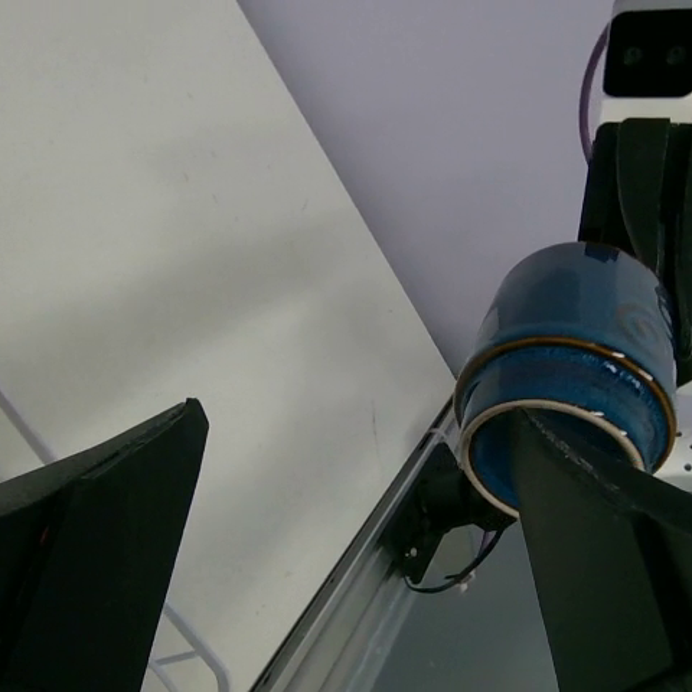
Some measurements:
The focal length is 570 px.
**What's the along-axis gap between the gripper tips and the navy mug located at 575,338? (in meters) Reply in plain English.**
In the pointing direction, the distance still to close between the jaws and the navy mug located at 575,338 is 0.02 meters.

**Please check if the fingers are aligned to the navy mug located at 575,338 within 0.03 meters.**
No

